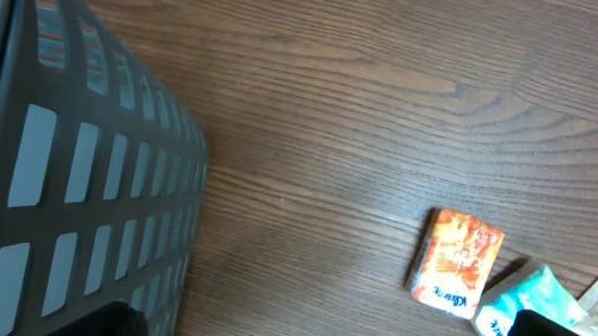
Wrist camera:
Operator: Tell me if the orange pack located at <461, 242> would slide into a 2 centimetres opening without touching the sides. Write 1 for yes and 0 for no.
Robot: 0
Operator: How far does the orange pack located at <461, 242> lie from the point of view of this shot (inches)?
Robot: Around 12.0 inches.
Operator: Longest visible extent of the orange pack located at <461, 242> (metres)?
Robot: Around 0.077 metres.
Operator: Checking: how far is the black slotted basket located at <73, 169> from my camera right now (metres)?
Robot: Around 0.121 metres.
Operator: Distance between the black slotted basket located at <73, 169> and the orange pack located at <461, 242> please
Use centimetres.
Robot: Around 26.7 centimetres.
